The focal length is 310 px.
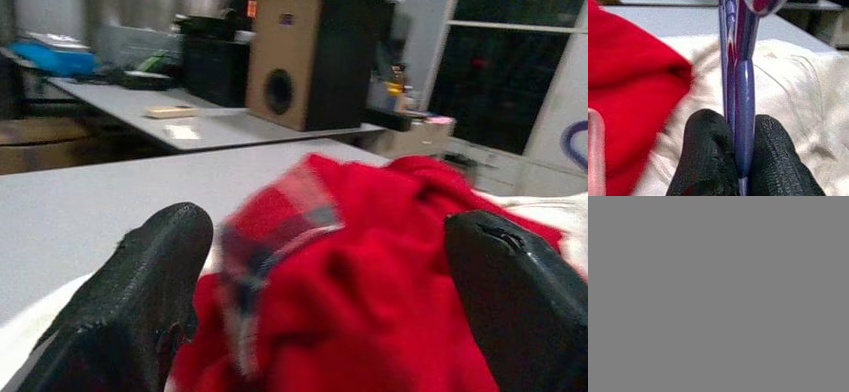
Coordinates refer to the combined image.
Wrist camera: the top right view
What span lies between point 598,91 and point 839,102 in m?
0.23

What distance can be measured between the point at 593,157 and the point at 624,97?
0.06 meters

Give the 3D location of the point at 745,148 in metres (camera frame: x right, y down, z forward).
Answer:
(0.006, 0.012, 0.075)

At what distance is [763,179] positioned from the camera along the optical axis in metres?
0.07

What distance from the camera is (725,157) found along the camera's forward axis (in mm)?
71

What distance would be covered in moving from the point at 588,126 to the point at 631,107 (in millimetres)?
39

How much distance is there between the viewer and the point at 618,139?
202 millimetres

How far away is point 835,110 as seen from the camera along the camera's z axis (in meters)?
0.32

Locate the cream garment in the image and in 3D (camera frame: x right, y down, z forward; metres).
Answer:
[848, 134], at (0.135, 0.038, 0.327)

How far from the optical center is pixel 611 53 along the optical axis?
25.2cm

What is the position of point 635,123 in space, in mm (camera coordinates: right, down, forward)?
(-59, 18, 218)

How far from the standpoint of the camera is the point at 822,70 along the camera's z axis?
32.3 centimetres

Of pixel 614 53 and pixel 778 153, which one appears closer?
pixel 778 153

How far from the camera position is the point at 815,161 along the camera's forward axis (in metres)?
0.29

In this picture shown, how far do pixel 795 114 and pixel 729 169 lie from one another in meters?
0.25

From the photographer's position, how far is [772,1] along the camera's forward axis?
0.06m

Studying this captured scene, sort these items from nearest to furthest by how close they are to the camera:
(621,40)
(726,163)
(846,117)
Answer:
(726,163) < (621,40) < (846,117)

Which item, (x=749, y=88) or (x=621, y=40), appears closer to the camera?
(x=749, y=88)
